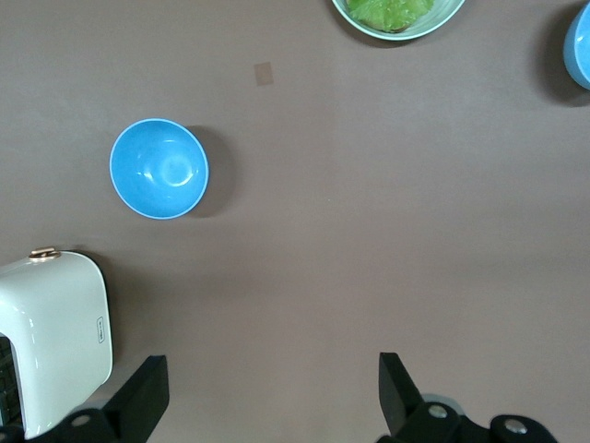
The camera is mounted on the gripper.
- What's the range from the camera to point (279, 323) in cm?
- 57.3 centimetres
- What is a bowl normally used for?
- A bowl is normally used for holding food.
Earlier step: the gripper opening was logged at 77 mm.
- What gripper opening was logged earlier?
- 77 mm
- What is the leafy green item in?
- A pale green bowl
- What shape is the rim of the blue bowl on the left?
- The rim of the blue bowl is round.
